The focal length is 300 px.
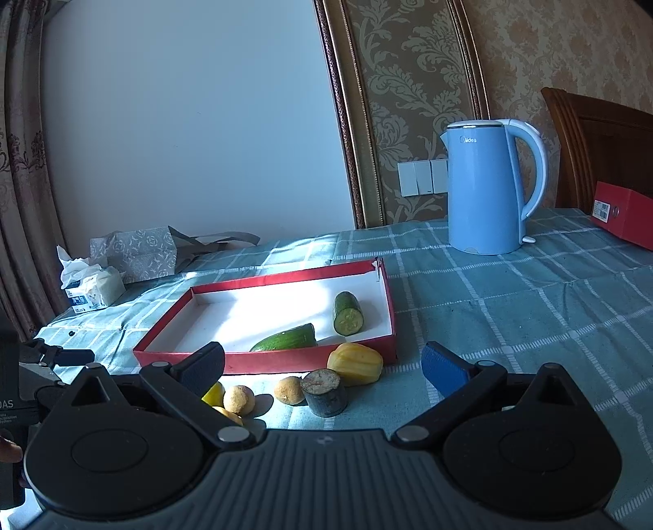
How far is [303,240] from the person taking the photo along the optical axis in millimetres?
730

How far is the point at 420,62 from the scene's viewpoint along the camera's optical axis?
2.057ft

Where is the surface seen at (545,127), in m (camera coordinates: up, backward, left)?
(0.443, -0.676, -0.682)

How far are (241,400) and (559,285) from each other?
1.365ft

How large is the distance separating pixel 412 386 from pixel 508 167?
401 millimetres

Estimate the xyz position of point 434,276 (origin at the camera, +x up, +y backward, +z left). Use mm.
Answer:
(-8, -444, -170)

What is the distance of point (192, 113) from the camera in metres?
0.797

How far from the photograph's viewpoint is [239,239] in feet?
2.543

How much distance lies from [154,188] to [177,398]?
40.88 inches

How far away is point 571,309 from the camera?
285mm

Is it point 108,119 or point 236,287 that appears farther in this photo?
point 108,119

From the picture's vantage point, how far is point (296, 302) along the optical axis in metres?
0.439

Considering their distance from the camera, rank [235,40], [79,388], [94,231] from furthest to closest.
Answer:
1. [94,231]
2. [235,40]
3. [79,388]

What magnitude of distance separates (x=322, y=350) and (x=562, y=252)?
1.514 feet

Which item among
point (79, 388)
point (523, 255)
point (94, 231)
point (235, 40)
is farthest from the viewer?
point (94, 231)

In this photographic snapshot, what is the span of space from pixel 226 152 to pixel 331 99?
344 millimetres

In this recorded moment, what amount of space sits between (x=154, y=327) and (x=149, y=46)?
981mm

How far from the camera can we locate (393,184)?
29.83 inches

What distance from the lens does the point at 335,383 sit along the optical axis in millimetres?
242

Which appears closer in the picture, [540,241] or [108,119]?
[540,241]

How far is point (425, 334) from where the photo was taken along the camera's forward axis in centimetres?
32.4

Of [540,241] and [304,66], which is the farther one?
[304,66]

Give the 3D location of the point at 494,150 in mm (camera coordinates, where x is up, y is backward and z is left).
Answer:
(200, -419, -283)
